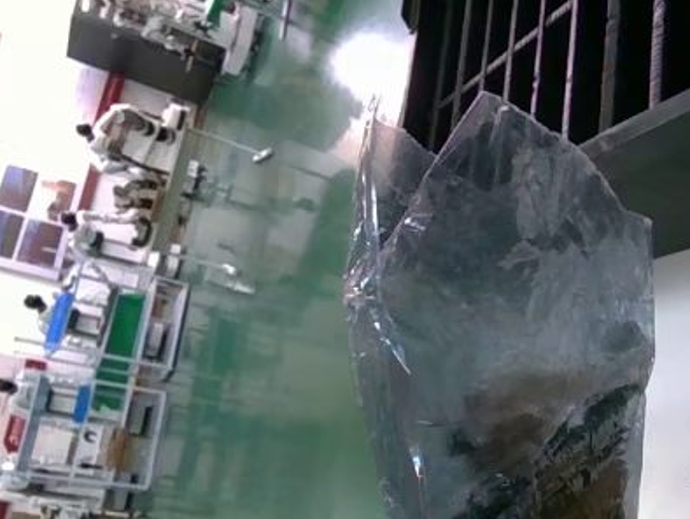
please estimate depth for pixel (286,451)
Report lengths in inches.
About 136.1 inches.

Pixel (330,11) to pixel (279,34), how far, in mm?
It comes to 1291 millimetres.

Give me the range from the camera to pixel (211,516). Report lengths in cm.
It's roughly 432.5 centimetres from the lens.

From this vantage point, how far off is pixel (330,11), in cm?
The depth is 496.0 centimetres.

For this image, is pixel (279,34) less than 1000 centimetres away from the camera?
Yes

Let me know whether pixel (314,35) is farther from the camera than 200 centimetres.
Yes

